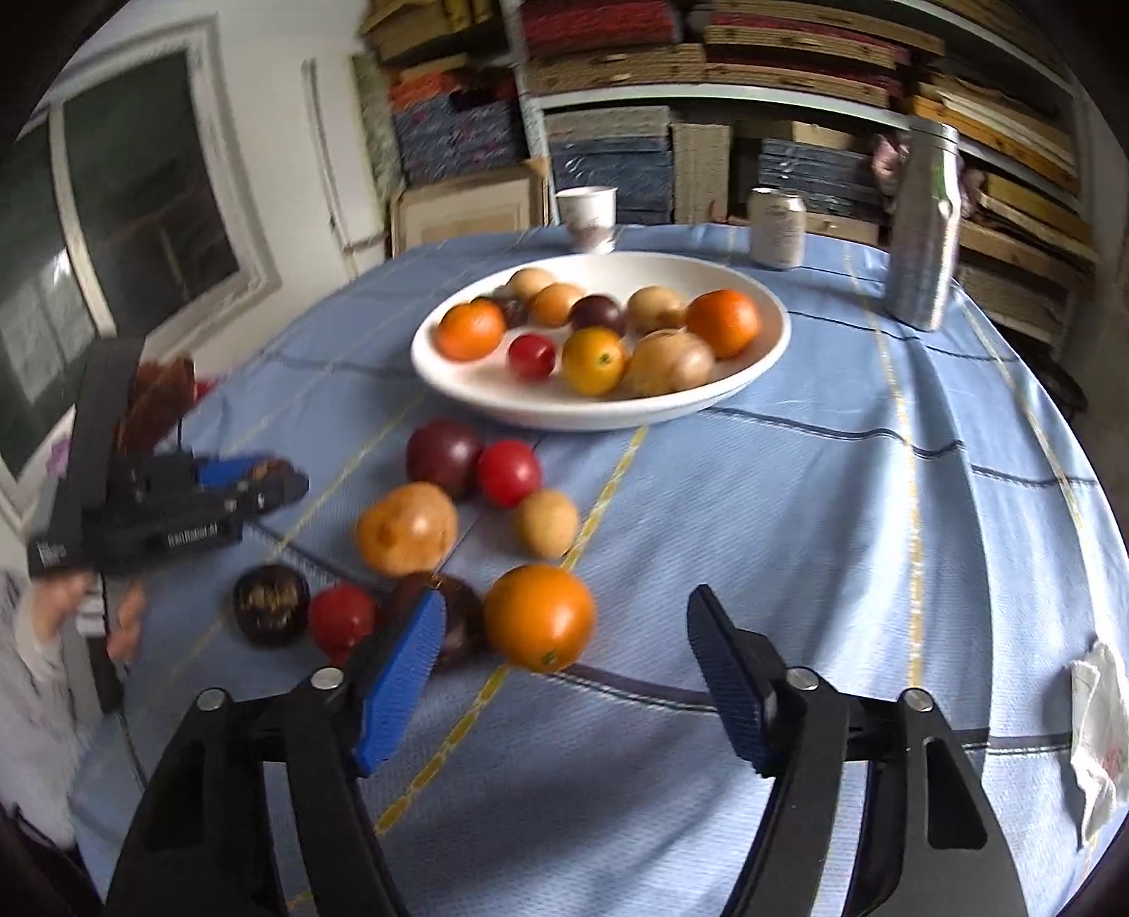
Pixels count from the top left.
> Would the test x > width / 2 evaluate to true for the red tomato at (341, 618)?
no
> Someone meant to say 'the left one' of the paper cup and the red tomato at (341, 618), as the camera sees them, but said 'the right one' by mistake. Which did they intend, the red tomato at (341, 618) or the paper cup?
the red tomato
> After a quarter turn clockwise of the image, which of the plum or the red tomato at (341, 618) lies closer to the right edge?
the plum
